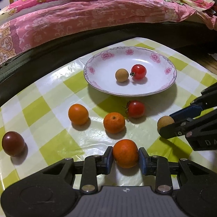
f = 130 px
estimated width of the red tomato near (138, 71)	1.2 inches
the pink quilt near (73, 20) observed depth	9.3 inches
